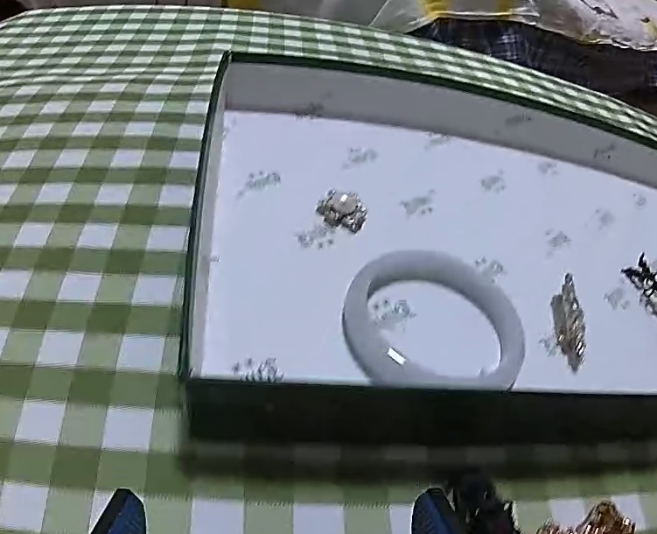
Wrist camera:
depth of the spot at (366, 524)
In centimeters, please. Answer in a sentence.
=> It's about 14.1 centimeters away.
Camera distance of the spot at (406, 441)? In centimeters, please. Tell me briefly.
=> 16.0 centimeters from the camera.
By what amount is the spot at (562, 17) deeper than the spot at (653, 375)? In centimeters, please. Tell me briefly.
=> Roughly 53.4 centimeters farther from the camera.
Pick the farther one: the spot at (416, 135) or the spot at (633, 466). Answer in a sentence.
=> It would be the spot at (416, 135).
